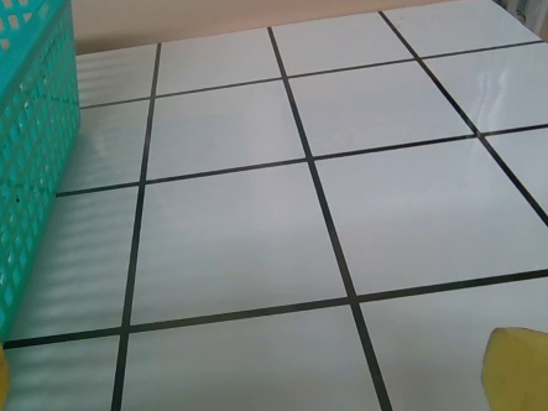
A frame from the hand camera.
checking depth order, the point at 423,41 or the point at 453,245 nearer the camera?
the point at 453,245
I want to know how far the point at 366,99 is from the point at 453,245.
13.3 cm
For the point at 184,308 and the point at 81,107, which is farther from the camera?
the point at 81,107
